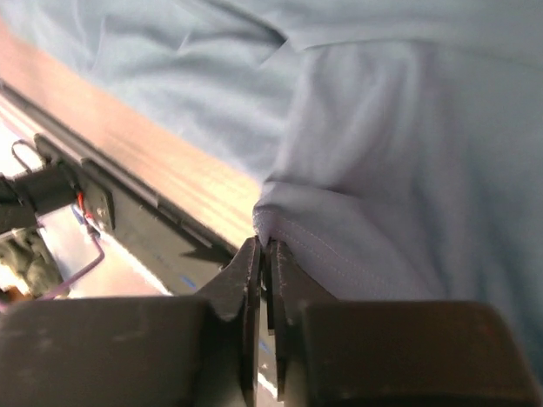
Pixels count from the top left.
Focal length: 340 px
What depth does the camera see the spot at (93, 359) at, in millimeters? 31 mm.
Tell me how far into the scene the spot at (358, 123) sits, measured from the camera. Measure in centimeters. 16.5 cm.
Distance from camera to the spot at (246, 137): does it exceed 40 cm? Nope.
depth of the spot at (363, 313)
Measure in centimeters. 3.3 cm.
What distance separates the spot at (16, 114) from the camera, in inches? 21.6 in.
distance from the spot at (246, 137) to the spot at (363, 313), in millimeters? 195 mm.
